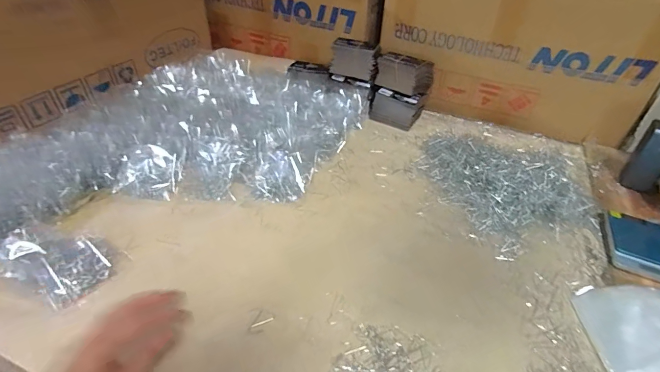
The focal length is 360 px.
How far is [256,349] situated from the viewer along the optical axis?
0.427m

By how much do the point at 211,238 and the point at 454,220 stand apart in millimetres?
379

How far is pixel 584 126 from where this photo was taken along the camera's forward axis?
2.460 ft

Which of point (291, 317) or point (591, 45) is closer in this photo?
point (291, 317)

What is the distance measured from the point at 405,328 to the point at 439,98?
57.3cm

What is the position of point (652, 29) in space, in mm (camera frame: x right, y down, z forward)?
(572, -277, 602)

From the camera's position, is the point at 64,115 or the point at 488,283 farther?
the point at 64,115

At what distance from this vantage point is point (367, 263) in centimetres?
51.6

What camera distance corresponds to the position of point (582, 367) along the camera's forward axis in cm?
41.2

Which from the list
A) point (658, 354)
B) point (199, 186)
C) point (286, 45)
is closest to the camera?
point (658, 354)

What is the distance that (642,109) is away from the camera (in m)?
0.689

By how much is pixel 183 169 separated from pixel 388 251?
14.56 inches

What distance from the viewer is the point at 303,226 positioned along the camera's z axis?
566 millimetres

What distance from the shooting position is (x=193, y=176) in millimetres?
624

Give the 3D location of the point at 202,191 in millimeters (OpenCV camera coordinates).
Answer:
(-207, 9, 610)

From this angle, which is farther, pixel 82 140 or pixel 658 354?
pixel 82 140

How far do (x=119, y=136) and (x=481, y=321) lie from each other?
0.646 metres

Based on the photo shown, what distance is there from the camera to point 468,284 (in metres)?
0.495

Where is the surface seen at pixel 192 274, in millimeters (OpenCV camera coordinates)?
(-180, 116, 491)

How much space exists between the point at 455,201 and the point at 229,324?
15.63 inches

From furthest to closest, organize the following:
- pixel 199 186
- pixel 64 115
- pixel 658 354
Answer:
pixel 64 115 → pixel 199 186 → pixel 658 354

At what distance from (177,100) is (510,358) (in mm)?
726

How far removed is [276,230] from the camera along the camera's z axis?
1.830 feet
